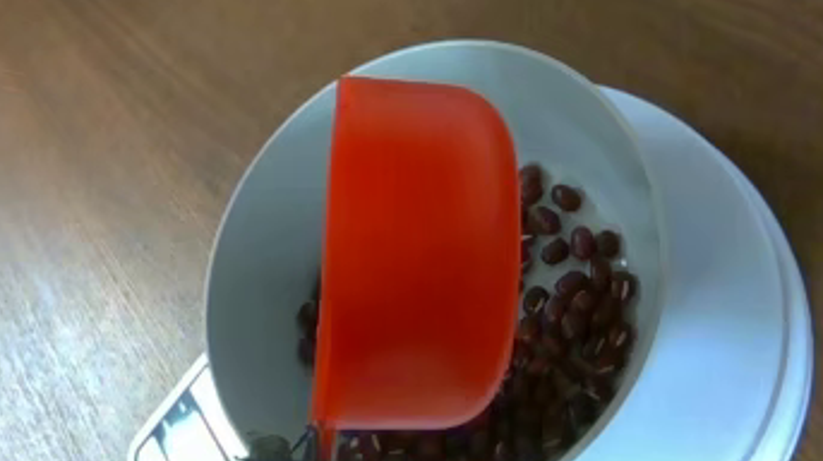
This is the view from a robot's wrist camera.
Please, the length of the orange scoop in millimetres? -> 48 millimetres
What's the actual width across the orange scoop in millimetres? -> 25 millimetres
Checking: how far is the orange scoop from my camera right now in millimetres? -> 98 millimetres
